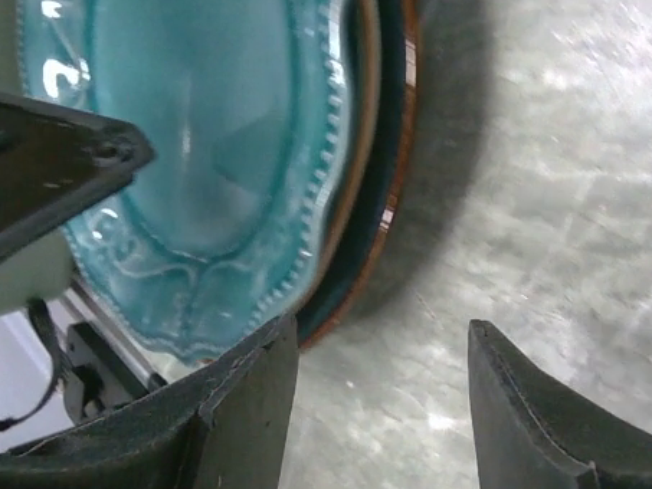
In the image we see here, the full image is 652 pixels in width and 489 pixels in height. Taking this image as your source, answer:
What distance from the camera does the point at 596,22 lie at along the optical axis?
0.148 meters

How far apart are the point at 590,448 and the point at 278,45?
0.152 m

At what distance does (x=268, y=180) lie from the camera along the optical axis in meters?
0.200

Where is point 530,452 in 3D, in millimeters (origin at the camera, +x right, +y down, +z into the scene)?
(24, 24, 70)

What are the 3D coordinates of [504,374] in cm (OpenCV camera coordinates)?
(3.0, 2.2, 10.0)

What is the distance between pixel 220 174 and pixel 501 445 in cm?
15.6

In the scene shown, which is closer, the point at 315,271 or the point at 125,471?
the point at 125,471

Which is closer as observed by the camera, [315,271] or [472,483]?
[315,271]

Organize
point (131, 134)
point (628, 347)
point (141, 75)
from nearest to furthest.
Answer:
point (628, 347) → point (131, 134) → point (141, 75)

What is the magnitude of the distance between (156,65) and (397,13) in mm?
120

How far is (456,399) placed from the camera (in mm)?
196

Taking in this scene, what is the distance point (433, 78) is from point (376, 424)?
12.3cm

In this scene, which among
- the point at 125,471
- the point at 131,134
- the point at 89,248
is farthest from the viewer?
the point at 89,248

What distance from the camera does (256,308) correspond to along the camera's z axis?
0.193 meters

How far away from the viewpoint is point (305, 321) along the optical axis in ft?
0.637

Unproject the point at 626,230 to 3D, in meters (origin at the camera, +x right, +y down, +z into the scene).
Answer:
(0.075, -0.003, 0.148)

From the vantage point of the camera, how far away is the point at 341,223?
0.555ft

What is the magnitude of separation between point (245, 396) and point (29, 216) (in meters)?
0.099

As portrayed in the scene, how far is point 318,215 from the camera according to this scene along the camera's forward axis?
6.50 inches

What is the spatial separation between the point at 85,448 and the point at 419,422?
0.496 feet

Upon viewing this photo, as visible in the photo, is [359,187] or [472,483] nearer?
[359,187]

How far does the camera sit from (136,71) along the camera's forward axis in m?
0.254

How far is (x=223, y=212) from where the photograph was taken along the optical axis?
22.2cm
